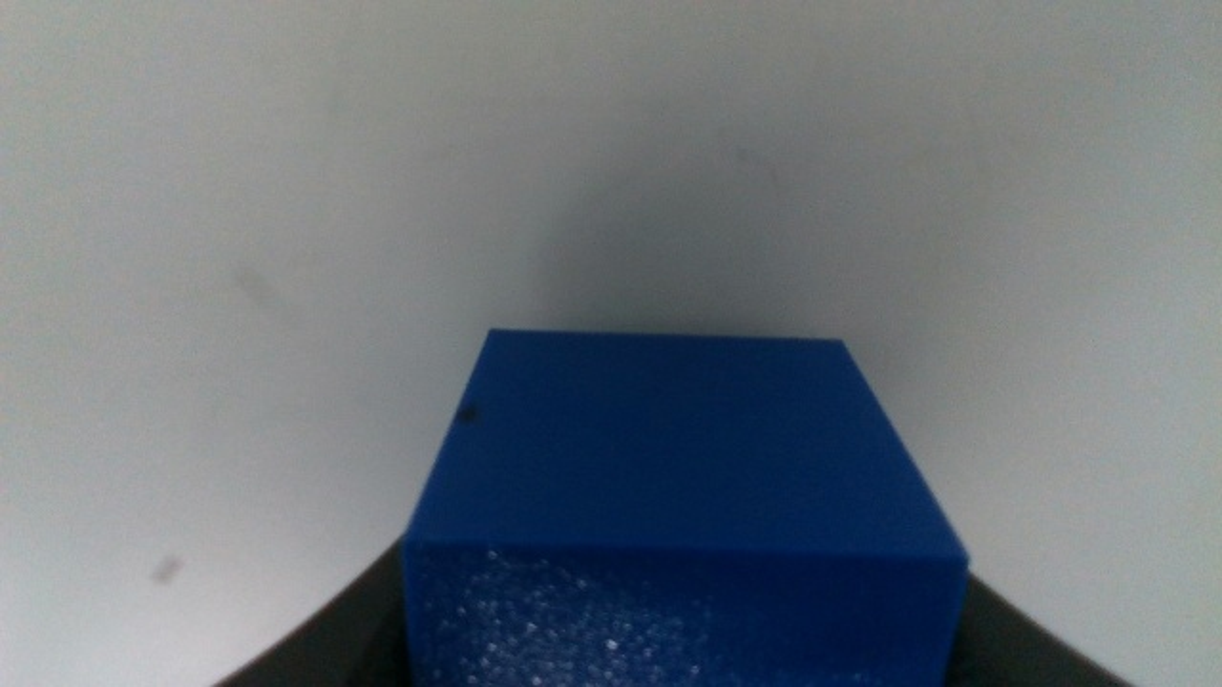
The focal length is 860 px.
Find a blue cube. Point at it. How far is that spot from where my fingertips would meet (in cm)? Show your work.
Where the fingertips would meet: pixel (659, 571), depth ≈ 11.9 cm
Blue cube: pixel (680, 531), depth ≈ 8.4 cm
Ahead = object depth − fingertip depth = 8.4 − 11.9 = -3.5 cm
Right of the fingertips ≈ 0.0 cm
Down from the fingertips ≈ -1.3 cm
Total distance = √(ahead² + right² + down²) = √((-3.5)² + 0.0² + (-1.3)²) = 3.7 cm
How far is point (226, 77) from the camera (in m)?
0.14
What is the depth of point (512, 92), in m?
0.14
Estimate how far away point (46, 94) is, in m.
0.15
